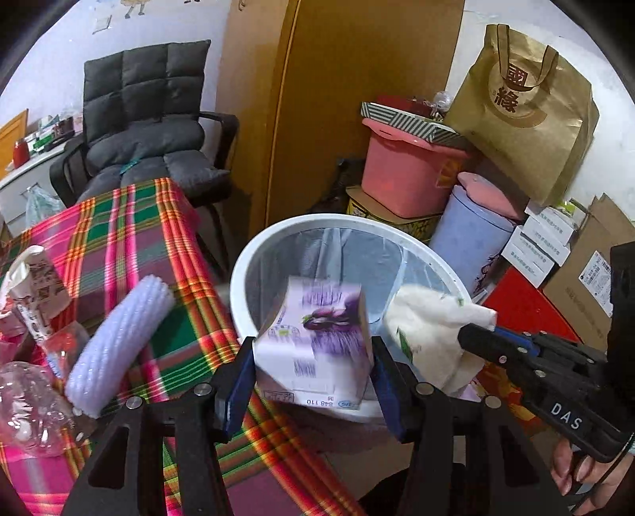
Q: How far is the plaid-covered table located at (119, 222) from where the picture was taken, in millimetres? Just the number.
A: 235
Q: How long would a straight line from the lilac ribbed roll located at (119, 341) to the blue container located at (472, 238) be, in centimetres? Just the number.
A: 60.4
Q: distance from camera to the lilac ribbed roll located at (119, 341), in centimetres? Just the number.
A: 11.6
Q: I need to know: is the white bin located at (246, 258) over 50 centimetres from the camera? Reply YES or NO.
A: NO
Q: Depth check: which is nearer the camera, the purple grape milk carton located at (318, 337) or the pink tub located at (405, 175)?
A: purple grape milk carton
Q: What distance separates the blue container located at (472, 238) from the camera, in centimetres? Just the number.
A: 46.0
